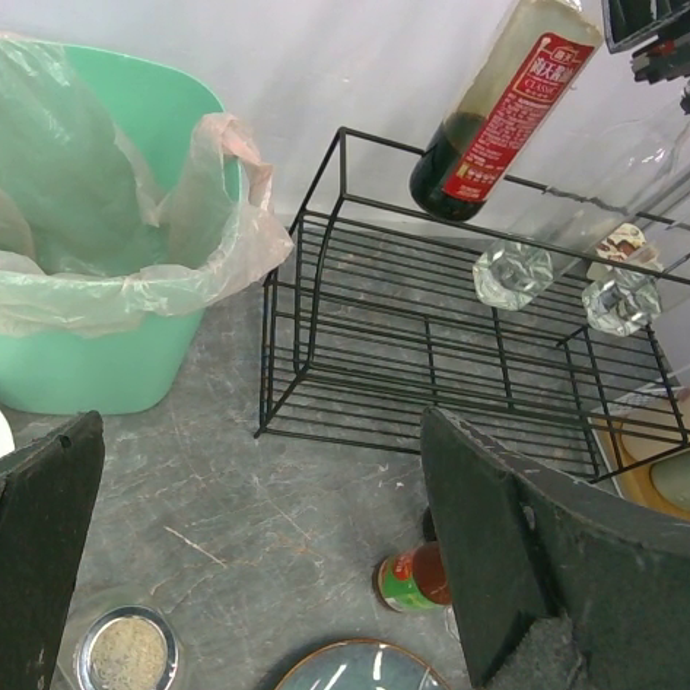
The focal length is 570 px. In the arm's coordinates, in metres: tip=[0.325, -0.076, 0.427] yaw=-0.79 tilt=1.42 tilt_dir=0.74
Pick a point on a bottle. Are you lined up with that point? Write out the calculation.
Bottle: at (546, 40)
Where the gripper would land if lowered straight down: (141, 615)
Offset right in the image ≈ 0.186 m
Offset up in the image ≈ 0.286 m
Image right, in the arm's axes = (cos(yaw), sin(yaw)) = (cos(-0.79), sin(-0.79)) = (0.704, -0.710)
Image up, in the arm's axes = (-sin(yaw), cos(yaw)) = (0.710, 0.704)
Move = offset right × image right + offset up × image up = 0.186 × (0.704, -0.710) + 0.286 × (0.710, 0.704) = (0.334, 0.069) m
New position = tip + move = (0.325, -0.076) + (0.334, 0.069) = (0.659, -0.007) m
Distance to move = √(0.334² + 0.069²) = 0.341 m
Lined up (within 0.02 m)? 0.341 ≥ 0.02, so no
